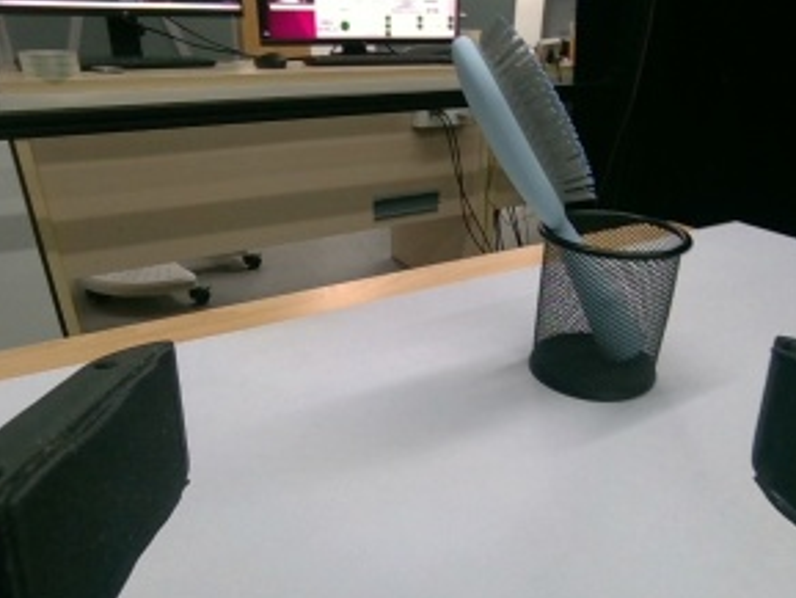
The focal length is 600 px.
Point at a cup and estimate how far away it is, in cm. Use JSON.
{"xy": [610, 274], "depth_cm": 33.6}
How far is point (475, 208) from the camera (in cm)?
179.0
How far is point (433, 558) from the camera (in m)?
0.259
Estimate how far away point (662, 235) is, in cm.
37.7
